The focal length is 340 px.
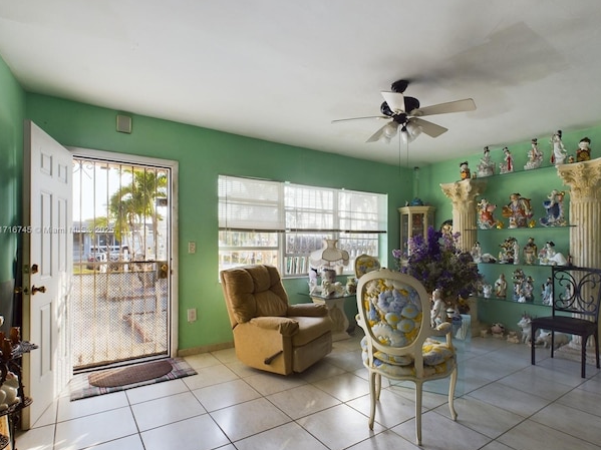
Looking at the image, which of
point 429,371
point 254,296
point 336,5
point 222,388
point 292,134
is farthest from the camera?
point 292,134

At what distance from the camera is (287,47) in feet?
7.43

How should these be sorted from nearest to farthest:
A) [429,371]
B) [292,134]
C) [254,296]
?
1. [429,371]
2. [254,296]
3. [292,134]

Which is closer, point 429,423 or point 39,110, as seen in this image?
point 429,423

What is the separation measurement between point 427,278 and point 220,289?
2.36 meters

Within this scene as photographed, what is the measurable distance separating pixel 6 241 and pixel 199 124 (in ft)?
6.81

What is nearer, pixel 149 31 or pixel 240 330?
pixel 149 31

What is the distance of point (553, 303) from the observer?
3.57m

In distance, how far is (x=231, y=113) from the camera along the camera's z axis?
11.4 ft

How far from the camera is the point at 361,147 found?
471 centimetres

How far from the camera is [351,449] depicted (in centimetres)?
203

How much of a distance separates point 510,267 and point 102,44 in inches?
195

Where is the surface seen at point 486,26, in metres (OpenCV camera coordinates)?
(1.09, -1.16, 2.01)

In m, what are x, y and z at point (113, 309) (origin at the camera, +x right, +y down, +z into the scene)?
(-2.08, 0.94, 3.86)

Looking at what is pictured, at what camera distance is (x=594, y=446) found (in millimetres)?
2037

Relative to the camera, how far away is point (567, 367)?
3352 millimetres

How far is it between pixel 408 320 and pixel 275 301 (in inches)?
71.2

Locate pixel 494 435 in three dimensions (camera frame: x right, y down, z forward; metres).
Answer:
(1.24, 1.35, 2.16)

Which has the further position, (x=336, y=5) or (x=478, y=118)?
(x=478, y=118)

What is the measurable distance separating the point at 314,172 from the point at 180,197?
1.89 m

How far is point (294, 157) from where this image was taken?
461 cm

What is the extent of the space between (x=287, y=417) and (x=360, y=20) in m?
2.60

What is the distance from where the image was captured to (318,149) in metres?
4.81
